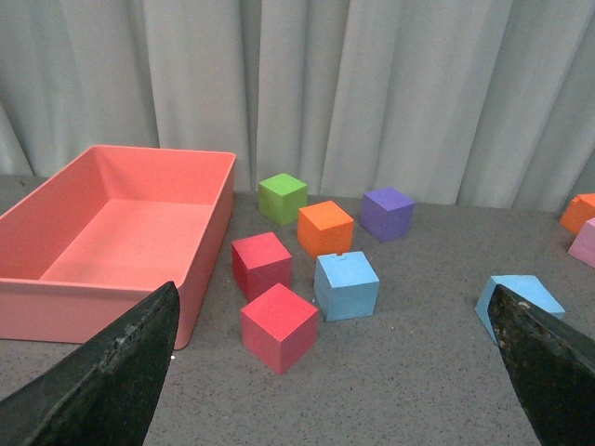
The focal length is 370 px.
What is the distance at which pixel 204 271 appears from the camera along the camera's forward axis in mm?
459

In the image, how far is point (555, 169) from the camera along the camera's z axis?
69.6 centimetres

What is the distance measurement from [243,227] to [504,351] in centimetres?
55.7

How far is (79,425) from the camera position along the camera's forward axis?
0.061m

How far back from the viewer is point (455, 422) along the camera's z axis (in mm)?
361

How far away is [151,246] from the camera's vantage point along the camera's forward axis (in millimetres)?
570

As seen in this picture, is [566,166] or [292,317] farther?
[566,166]

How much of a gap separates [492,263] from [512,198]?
0.202 metres

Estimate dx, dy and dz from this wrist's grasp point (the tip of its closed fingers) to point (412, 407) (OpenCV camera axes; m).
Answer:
(0.106, 0.162, 0.270)

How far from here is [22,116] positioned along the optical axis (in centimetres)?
68.6

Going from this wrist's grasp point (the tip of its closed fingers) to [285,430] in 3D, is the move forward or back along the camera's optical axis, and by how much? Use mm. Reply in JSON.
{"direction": "forward", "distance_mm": 245}

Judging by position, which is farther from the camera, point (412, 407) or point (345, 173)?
point (345, 173)

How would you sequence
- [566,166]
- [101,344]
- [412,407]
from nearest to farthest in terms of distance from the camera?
[101,344] → [412,407] → [566,166]

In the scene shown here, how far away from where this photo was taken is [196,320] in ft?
1.483

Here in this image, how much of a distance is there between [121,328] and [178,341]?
0.348 m

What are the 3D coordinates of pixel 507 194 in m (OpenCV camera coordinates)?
(0.400, -0.064, 0.701)

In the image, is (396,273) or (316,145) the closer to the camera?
(396,273)

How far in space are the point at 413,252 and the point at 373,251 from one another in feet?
0.213

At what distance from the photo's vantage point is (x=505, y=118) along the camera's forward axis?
0.637 metres

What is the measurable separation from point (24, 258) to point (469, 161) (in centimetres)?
73.0

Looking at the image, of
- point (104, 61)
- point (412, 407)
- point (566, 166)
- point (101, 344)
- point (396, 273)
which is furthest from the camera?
point (566, 166)

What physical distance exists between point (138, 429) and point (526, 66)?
71.7 cm

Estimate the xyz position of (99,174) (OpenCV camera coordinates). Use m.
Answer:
(-0.341, -0.094, 0.638)

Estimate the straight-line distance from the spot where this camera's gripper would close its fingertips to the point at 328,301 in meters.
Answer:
0.351

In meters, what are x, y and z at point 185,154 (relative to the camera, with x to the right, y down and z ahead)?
(-0.188, -0.125, 0.626)

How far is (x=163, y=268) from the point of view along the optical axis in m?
0.529

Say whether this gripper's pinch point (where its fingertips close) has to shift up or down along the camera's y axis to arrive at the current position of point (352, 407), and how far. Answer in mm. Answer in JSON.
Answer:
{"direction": "down", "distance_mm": 161}
